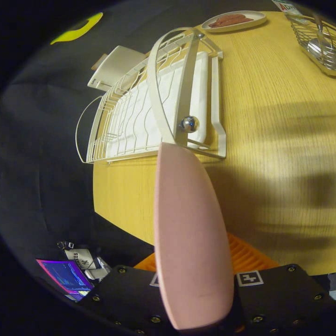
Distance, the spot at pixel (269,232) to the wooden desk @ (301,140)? ~12.5cm
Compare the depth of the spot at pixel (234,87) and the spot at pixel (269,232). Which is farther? The spot at pixel (234,87)
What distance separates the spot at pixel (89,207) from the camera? ~86.8cm
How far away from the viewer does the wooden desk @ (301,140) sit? ~11.3cm
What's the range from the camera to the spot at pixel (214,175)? ~19.5cm
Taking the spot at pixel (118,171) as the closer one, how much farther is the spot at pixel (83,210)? ~41.9cm
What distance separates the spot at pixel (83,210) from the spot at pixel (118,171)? ~65.5cm
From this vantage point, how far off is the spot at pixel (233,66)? ~19.0cm
